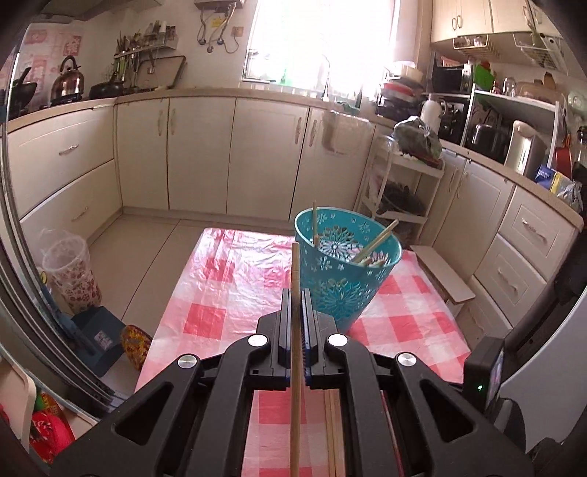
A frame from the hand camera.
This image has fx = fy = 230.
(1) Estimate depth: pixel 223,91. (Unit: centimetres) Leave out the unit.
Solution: 91.4
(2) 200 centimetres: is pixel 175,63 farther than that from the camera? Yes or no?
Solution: No.
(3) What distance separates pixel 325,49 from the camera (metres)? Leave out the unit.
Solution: 1.241
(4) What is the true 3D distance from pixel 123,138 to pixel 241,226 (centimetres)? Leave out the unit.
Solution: 93.1
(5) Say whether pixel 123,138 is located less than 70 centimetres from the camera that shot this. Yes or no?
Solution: No.
